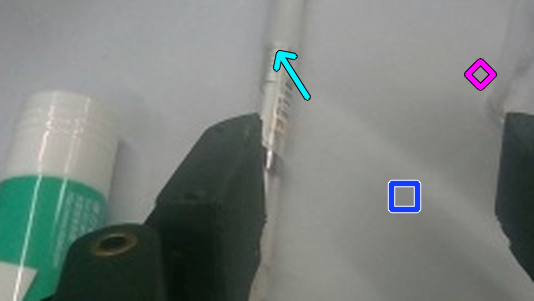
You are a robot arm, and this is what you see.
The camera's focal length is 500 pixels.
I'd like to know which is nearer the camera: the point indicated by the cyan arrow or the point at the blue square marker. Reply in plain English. The point at the blue square marker is nearer.
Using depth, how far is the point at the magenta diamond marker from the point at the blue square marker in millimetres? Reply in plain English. approx 48 mm
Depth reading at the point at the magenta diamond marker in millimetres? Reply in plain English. 145 mm, roughly.
